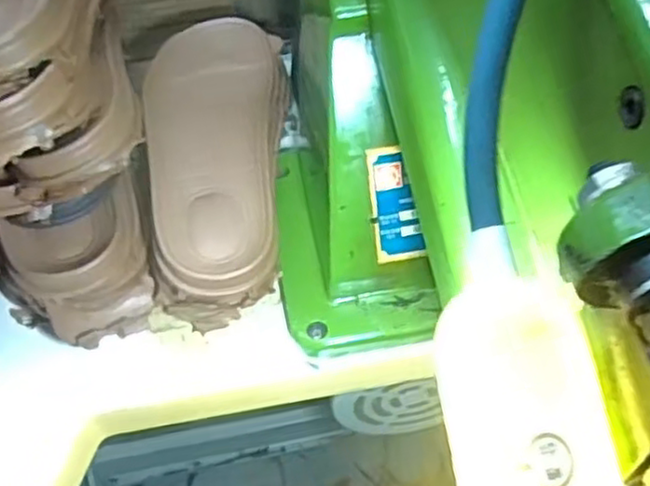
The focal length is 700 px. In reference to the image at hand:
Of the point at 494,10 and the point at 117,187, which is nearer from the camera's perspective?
the point at 494,10

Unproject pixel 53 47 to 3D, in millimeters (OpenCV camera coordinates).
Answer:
(-140, -101, 361)

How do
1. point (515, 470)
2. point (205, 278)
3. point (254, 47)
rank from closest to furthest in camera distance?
point (515, 470)
point (205, 278)
point (254, 47)

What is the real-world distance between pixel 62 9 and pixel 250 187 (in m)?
0.153

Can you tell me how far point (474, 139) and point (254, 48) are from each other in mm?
443

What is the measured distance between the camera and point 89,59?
1.325 feet

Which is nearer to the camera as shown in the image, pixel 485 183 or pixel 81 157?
pixel 485 183

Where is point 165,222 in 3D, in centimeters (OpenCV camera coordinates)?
(-10.1, -1.3, 44.2)

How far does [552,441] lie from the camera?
0.147m

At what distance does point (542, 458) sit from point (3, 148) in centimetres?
30.2

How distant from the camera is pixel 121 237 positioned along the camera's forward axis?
44.5cm

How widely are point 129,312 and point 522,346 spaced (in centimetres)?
35.1

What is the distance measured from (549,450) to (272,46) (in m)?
0.504

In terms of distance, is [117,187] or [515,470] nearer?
[515,470]

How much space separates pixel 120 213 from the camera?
449mm

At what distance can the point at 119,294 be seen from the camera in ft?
1.493

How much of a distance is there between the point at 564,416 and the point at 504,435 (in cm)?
1.4

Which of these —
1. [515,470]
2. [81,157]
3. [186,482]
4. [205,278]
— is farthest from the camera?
[186,482]

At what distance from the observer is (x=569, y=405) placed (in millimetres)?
150

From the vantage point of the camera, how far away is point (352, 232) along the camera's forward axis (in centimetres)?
45.4

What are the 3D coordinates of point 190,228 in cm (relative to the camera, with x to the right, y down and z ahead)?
(-8.6, -1.0, 44.7)

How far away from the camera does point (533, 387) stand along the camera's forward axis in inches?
5.86

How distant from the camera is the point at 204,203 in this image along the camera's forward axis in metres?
0.457
